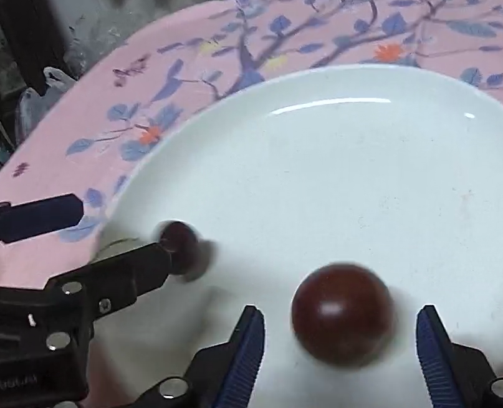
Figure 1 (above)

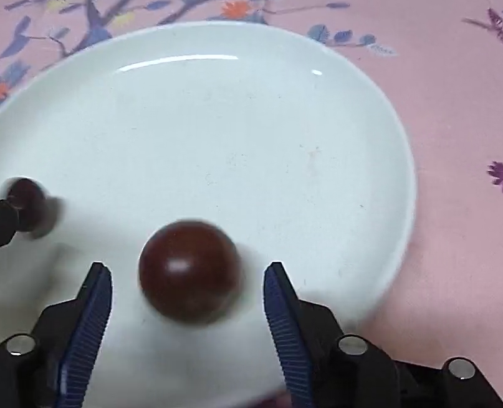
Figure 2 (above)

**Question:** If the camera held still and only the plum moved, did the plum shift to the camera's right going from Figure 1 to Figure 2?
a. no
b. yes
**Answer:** a

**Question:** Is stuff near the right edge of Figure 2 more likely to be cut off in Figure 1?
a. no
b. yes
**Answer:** b

